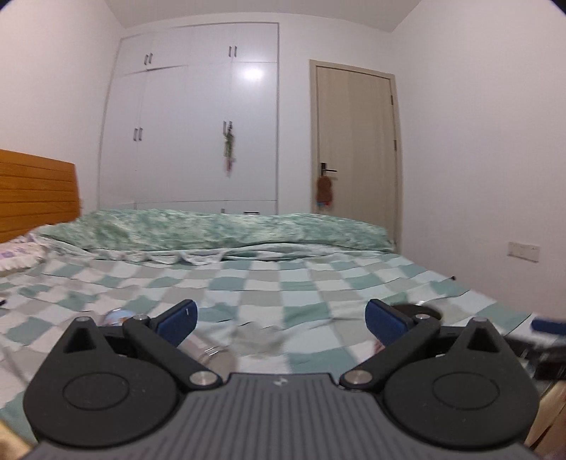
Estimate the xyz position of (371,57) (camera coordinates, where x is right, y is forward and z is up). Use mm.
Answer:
(935, 2210, 1882)

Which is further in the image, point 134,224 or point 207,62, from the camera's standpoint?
point 207,62

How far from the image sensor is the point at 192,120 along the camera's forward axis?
2.112m

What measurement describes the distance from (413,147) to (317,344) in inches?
92.63

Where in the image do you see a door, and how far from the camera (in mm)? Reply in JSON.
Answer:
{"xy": [354, 142], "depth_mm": 2303}

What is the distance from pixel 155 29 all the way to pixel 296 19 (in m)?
1.500

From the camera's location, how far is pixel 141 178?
212.7 cm

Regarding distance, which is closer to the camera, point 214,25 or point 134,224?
point 134,224

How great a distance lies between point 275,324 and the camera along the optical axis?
486 millimetres

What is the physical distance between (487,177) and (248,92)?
6.746ft

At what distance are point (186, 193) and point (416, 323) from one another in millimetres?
2312

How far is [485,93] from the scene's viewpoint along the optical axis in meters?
1.198

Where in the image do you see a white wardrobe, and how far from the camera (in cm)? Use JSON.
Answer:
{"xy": [191, 124], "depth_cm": 211.6}

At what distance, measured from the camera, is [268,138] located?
7.241 ft

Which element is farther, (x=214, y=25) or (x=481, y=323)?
(x=214, y=25)

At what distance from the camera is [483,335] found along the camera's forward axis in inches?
2.80

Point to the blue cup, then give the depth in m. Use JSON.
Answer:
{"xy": [115, 315], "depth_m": 0.318}

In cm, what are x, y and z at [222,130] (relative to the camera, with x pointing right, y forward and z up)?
(-52.6, 215.5, 92.5)

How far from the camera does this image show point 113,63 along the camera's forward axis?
190.0 cm

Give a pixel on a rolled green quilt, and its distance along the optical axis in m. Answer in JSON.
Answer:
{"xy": [212, 230], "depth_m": 1.133}

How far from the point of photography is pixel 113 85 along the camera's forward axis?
1.952 m
